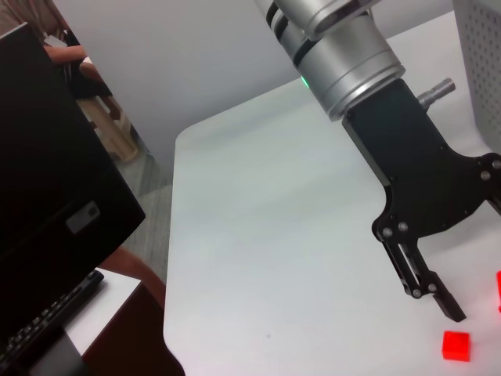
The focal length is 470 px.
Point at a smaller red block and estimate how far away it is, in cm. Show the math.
Location: (455, 345)
Opposite edges: (455, 360), (458, 331)
Apparent span = √((458 - 455)² + (360 - 331)²) = 29 px
Physical span ≈ 1.8 cm
Depth = focal length · physical span / apparent span = 470 · 1.8 / 29 = 29.2 cm
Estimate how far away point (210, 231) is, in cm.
50.5
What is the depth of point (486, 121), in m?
0.405
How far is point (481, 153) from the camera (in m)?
0.429
